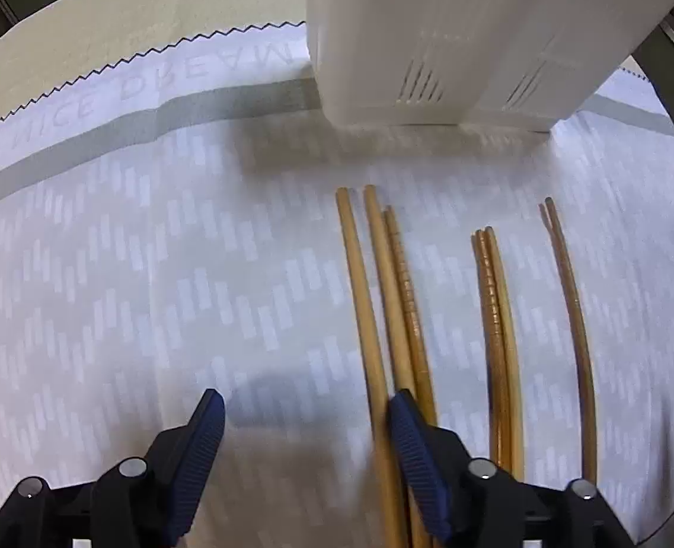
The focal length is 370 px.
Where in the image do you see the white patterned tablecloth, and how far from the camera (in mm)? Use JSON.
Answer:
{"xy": [133, 286], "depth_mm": 130}

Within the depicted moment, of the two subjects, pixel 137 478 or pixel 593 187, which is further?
pixel 593 187

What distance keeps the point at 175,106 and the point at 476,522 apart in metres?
0.199

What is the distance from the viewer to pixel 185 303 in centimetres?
13.0

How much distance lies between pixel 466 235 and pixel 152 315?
13.2cm

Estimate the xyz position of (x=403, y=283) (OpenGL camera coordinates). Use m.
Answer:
(0.026, -0.004, -0.139)

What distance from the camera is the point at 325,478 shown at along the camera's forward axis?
0.387 ft

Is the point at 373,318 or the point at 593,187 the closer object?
the point at 373,318

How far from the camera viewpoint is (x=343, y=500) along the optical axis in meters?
0.116

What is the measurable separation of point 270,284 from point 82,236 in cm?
9.0

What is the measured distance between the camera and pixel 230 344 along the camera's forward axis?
0.128 meters

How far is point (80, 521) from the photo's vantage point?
0.053 m

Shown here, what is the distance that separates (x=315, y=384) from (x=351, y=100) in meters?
0.112

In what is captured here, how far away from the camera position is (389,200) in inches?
5.87

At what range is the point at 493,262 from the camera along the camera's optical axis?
0.144 meters

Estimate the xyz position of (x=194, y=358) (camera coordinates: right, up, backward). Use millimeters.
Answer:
(-53, -31, -125)

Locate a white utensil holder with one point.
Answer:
(475, 14)

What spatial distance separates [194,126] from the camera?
0.152 m
